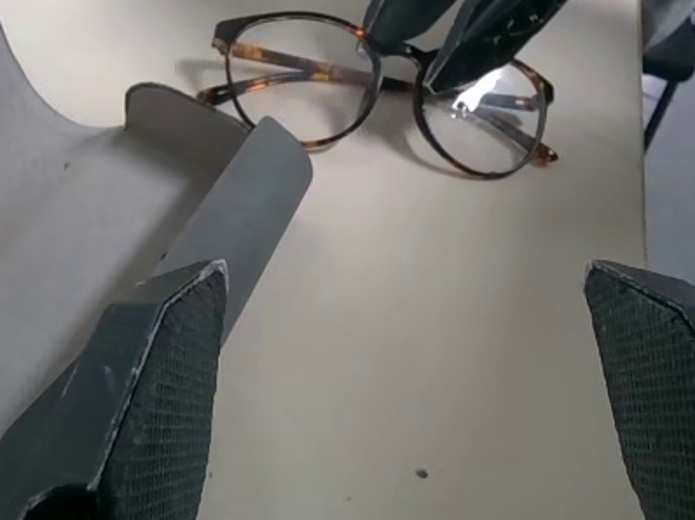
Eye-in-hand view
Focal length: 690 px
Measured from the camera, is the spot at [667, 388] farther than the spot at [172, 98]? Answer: No
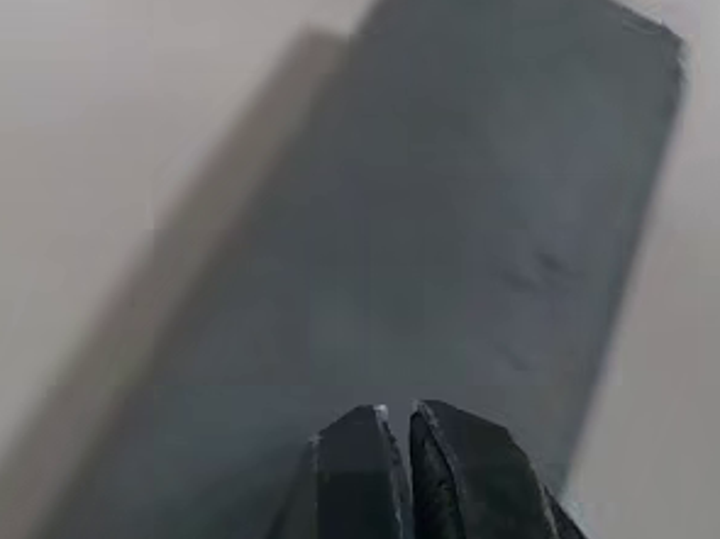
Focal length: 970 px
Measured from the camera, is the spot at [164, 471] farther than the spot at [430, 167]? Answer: No
